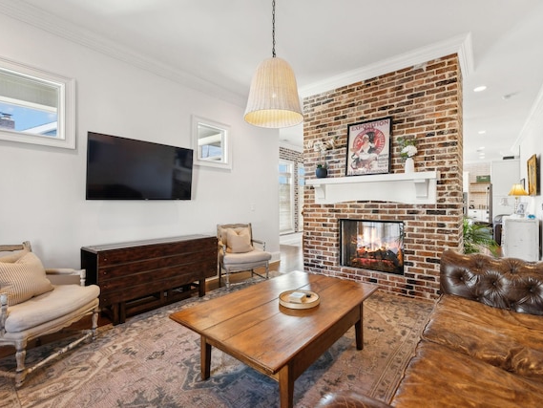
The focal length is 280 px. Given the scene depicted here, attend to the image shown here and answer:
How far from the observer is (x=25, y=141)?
2584 millimetres

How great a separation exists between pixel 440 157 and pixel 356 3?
6.14ft

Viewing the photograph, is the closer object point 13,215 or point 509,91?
point 13,215

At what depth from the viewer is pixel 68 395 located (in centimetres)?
175

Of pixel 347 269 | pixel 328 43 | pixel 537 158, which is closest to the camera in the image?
pixel 328 43

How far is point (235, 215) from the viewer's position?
4529mm

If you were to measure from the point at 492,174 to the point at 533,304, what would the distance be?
7.77m

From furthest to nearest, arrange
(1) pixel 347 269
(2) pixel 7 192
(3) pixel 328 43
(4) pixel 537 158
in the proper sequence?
(4) pixel 537 158
(1) pixel 347 269
(3) pixel 328 43
(2) pixel 7 192

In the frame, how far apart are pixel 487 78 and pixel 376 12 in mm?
2361

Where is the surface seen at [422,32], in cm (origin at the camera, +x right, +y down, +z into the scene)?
(157, -178, 287)

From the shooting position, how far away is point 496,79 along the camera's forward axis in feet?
12.6

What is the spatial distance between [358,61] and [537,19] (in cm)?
169

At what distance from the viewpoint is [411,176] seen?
3178 mm

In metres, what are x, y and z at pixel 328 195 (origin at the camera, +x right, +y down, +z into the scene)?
(0.84, -0.13, 4.08)

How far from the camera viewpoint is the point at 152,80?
3512 millimetres

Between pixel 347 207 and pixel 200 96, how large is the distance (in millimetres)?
2640

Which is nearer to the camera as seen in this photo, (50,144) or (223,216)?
(50,144)

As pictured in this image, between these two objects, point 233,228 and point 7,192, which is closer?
point 7,192

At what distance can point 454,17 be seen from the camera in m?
2.60

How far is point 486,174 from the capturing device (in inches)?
425

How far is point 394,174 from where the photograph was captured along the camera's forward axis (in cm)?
335

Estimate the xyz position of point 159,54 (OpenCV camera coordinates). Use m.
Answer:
(-1.32, -1.77, 3.36)

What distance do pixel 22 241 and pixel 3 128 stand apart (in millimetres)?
1001
